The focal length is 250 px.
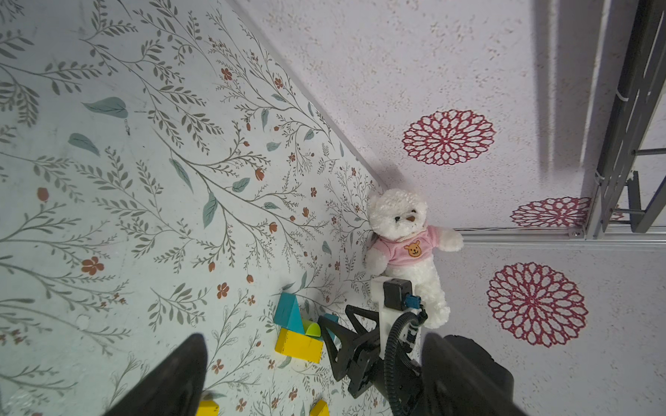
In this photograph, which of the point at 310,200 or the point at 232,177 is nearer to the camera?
the point at 232,177

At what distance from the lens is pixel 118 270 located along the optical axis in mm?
221

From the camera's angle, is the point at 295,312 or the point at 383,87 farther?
the point at 383,87

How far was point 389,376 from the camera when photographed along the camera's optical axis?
29.6 centimetres

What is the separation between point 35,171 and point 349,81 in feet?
1.388

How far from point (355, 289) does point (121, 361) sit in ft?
1.271

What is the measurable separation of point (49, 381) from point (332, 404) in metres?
0.386

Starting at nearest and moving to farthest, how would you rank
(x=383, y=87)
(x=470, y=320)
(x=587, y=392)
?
(x=383, y=87)
(x=587, y=392)
(x=470, y=320)

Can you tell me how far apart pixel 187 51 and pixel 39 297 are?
26.6 cm

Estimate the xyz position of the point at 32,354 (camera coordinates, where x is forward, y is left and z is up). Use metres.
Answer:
(0.177, 0.226, -0.104)

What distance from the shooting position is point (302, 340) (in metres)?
0.366

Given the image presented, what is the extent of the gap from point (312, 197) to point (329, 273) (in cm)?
13.4

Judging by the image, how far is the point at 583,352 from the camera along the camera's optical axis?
66.4cm

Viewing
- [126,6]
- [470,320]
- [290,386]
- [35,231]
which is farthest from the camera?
[470,320]

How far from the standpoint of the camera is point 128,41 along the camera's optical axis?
24.0 cm

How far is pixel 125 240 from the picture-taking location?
8.95 inches

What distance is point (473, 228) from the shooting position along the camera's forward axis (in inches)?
34.38

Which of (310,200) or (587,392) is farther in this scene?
(587,392)

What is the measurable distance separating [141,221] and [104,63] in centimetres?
14.4

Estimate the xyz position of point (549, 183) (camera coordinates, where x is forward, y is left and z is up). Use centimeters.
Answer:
(59.3, -48.6, 5.3)

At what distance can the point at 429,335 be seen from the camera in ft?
0.317

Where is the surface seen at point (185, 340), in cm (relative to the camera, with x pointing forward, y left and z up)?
(26.1, 15.7, -13.1)

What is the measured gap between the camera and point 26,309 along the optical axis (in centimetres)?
17.6
